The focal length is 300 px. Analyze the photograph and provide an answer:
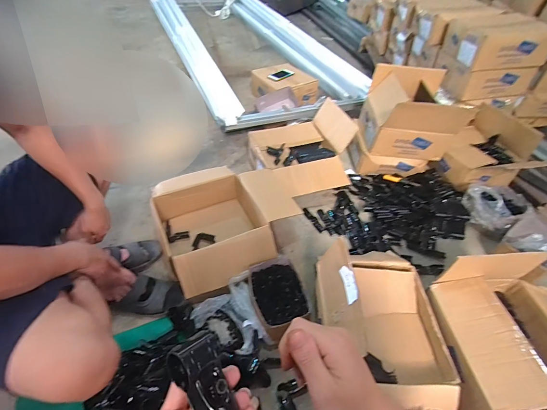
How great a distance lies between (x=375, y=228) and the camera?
3.648 feet

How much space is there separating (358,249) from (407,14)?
4.466 feet

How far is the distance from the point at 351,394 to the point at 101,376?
0.44m

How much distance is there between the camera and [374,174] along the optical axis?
1.34 m

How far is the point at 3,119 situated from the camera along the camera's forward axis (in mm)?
512

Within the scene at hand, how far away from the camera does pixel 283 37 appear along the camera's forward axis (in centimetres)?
229.6

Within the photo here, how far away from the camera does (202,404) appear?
227 mm

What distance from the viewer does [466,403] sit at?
722 millimetres

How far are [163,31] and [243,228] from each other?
1.97m

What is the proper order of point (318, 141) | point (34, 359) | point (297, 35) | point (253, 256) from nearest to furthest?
point (34, 359)
point (253, 256)
point (318, 141)
point (297, 35)

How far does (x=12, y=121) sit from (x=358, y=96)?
4.773 feet

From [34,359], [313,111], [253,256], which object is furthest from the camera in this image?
[313,111]

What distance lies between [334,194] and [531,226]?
72.1cm

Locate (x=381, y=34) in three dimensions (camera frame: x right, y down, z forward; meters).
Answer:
(0.670, -1.055, 1.884)

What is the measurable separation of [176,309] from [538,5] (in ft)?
6.37

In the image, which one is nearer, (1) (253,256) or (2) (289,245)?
(1) (253,256)

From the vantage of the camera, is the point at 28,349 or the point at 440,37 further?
the point at 440,37

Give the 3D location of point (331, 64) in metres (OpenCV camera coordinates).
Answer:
(0.366, -0.889, 1.919)

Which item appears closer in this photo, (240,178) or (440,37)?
(240,178)

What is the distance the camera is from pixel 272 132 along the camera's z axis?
134.7cm

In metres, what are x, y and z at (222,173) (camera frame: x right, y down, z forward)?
(-0.192, -0.119, 1.150)

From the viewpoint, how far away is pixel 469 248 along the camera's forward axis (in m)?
1.11

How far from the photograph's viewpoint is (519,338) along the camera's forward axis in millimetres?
685
